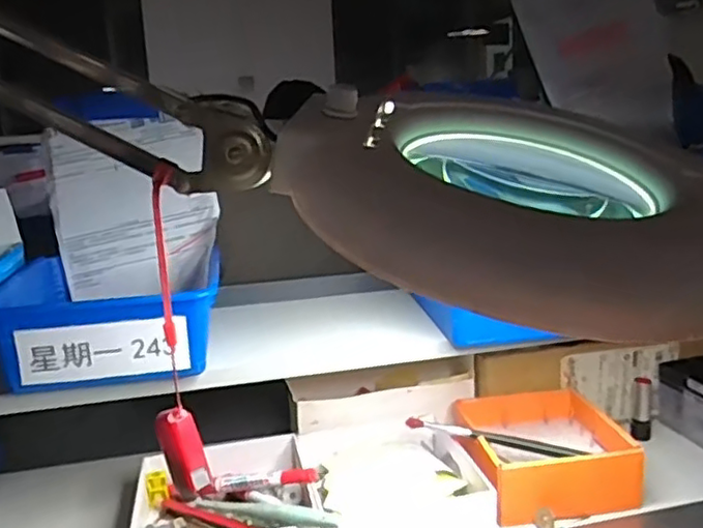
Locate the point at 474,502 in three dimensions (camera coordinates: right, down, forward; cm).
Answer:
(9.3, 18.0, 50.1)

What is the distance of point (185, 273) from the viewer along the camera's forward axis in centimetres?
59.7

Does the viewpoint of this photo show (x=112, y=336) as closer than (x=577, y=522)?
Yes

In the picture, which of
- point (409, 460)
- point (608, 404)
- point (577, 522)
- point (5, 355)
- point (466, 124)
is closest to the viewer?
point (466, 124)

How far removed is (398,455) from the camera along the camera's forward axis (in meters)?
0.580

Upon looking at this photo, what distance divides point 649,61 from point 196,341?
21.32 inches

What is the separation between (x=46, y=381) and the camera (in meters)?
0.452

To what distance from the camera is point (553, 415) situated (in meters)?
0.617

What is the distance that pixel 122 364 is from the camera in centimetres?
45.4

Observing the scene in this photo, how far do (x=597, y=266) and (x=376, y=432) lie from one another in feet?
1.279

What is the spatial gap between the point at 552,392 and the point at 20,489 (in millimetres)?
502

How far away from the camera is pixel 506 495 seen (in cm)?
51.2

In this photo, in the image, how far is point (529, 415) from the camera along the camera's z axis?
0.619 m

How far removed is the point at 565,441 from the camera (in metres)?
0.591

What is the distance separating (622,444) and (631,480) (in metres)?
0.034

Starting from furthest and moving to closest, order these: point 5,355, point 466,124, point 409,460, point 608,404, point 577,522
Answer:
point 608,404, point 409,460, point 577,522, point 5,355, point 466,124

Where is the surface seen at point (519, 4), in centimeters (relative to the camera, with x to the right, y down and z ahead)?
(16.5, -25.6, 63.1)

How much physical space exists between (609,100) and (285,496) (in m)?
0.501

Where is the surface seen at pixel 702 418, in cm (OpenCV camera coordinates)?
(32.3, 14.2, 60.6)

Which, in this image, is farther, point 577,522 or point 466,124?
point 577,522

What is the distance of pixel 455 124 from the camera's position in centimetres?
35.8

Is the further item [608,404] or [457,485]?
[608,404]

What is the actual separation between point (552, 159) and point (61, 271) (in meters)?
0.448
